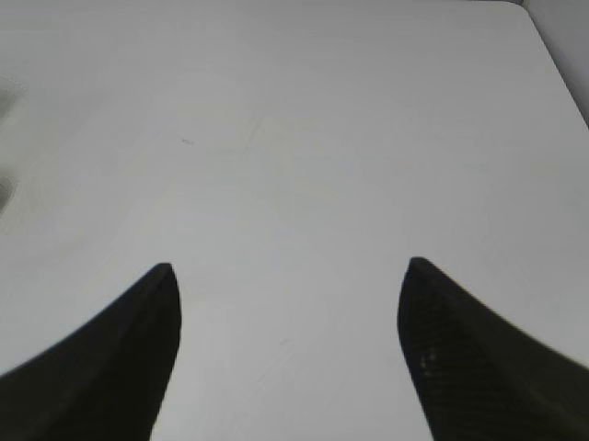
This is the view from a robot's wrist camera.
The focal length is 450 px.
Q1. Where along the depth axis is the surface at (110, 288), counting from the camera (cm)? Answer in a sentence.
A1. Judging by eye, the surface at (110, 288) is 35.2 cm from the camera.

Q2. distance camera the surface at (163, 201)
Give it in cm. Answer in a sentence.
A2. The surface at (163, 201) appears at a camera distance of 40.3 cm.

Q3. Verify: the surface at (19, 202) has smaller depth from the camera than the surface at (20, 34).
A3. yes

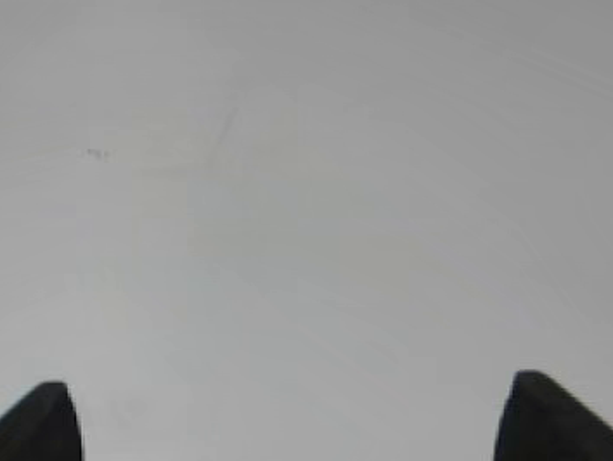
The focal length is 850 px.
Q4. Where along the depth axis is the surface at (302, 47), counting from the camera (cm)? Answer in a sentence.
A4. Judging by eye, the surface at (302, 47) is 50.0 cm from the camera.

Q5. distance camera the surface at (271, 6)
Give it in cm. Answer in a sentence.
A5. The surface at (271, 6) appears at a camera distance of 52.6 cm.

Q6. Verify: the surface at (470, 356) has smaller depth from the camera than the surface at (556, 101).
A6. yes

